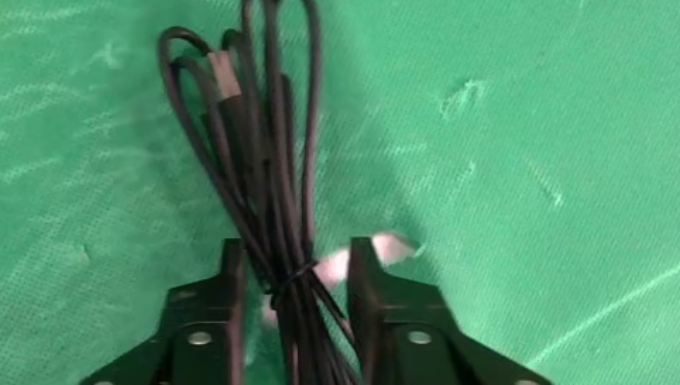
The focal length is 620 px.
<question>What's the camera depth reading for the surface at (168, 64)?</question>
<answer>From where the picture was taken, the surface at (168, 64) is about 0.17 metres away.</answer>
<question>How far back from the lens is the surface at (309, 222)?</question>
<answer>The depth of the surface at (309, 222) is 0.17 metres.</answer>
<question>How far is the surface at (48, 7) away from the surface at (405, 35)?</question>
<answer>Between the surface at (48, 7) and the surface at (405, 35), the distance is 0.10 metres.</answer>
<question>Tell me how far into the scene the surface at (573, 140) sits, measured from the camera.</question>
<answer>Along the camera's viewing axis, the surface at (573, 140) is 0.19 metres out.</answer>
